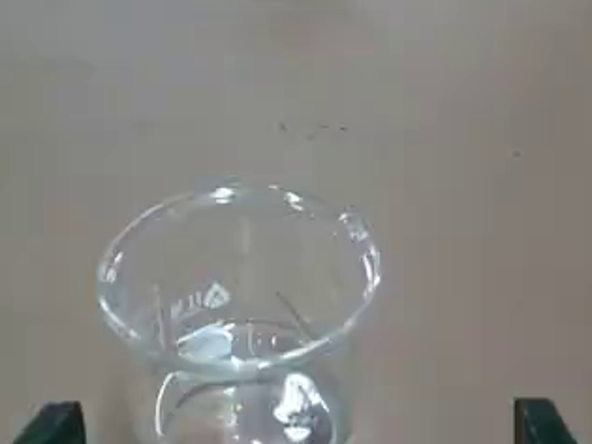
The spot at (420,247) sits 10.8 inches from the camera.
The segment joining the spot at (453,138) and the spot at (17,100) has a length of 8.4 inches.
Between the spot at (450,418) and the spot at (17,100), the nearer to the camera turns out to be the spot at (450,418).
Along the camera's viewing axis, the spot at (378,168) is 12.5 inches out.
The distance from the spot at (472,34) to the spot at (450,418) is 11.8 inches.
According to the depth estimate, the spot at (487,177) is 12.4 inches from the camera.
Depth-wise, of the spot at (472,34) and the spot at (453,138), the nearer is the spot at (453,138).
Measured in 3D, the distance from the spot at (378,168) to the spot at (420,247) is 2.2 inches.
